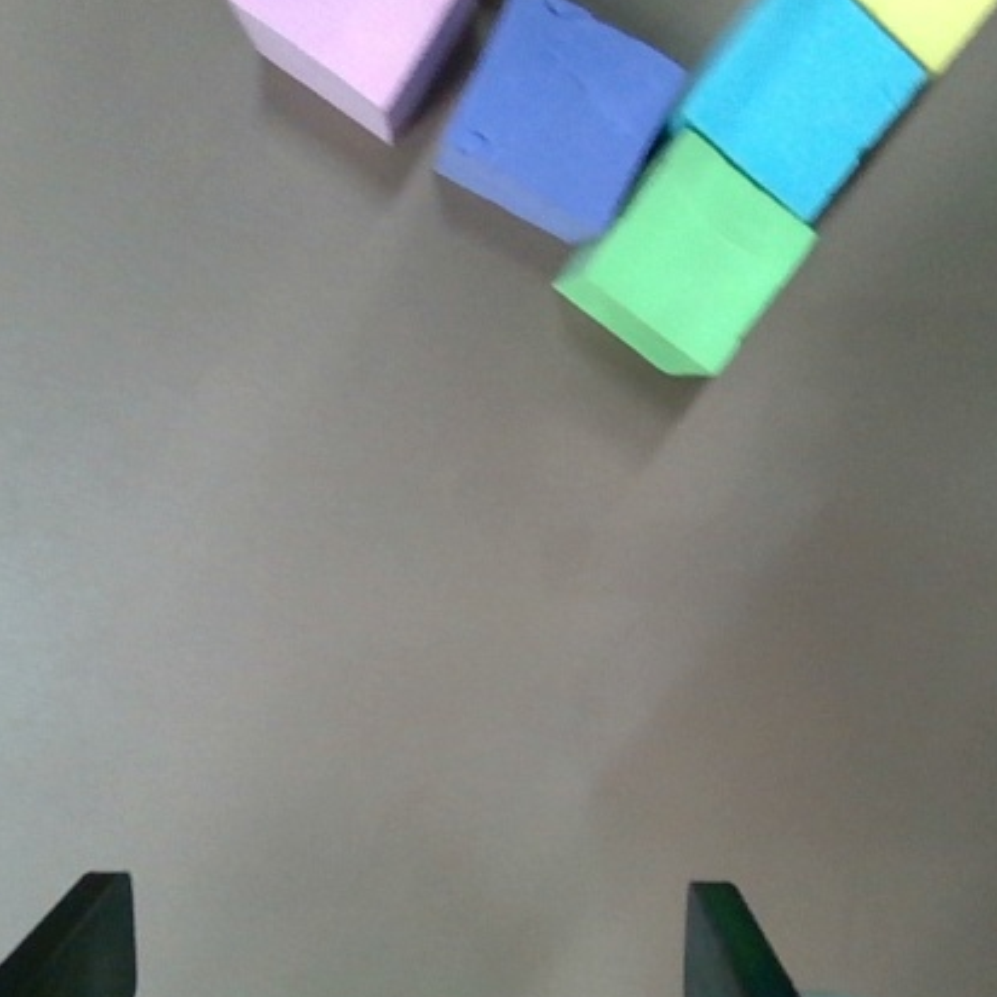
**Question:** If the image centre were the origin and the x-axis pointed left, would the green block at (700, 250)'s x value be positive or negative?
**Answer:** negative

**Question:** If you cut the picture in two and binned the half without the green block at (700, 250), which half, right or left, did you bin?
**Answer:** left

